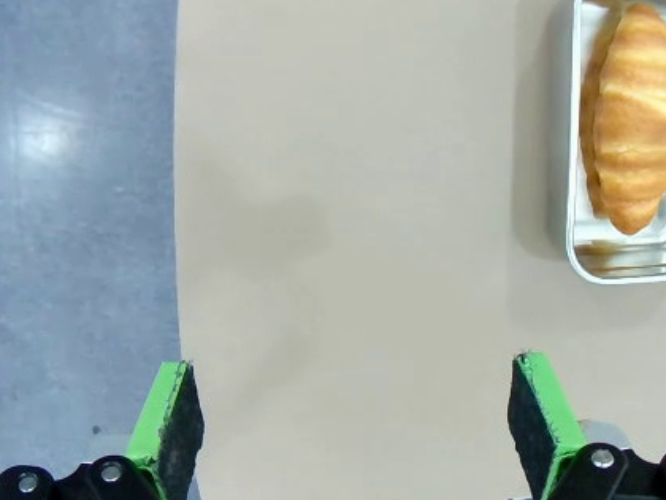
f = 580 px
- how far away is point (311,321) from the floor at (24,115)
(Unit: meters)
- Best guess: 1.077 m.
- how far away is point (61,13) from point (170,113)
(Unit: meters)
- Best guess: 0.345 m.
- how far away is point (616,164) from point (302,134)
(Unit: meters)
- Best guess: 0.192 m.
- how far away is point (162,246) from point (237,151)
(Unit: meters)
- Best guess: 0.943 m.
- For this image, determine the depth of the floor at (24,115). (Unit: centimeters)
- Roughly 113.9 cm from the viewpoint.
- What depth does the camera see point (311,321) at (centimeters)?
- About 37.3 cm.
